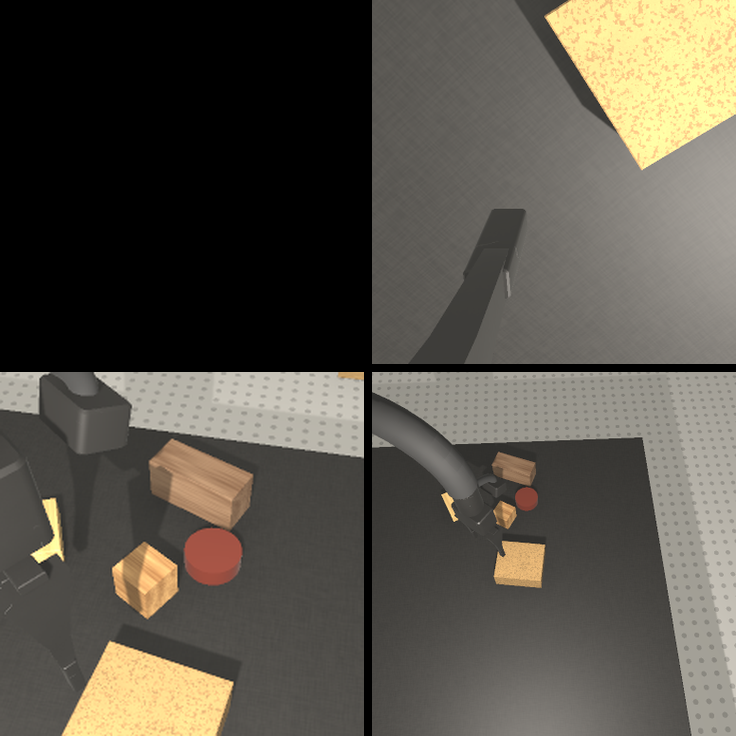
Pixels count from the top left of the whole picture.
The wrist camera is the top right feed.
<question>Depth of the box at pixel [690, 29] from the viewer? (in m) Format: JSON</question>
<answer>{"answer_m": 0.206}</answer>
<question>Depth of the point at [419, 240] from the viewer? (in m) Format: JSON</question>
<answer>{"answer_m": 0.308}</answer>
<question>Depth of the point at [659, 25] from the viewer? (in m) Format: JSON</question>
<answer>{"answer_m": 0.206}</answer>
<question>Depth of the point at [644, 171] from the viewer? (in m) Format: JSON</question>
<answer>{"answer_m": 0.286}</answer>
